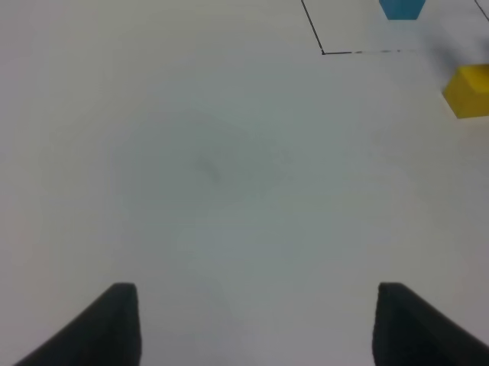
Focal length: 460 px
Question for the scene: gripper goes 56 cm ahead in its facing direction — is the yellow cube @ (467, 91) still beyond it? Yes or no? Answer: No.
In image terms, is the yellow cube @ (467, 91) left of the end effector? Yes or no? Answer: No.
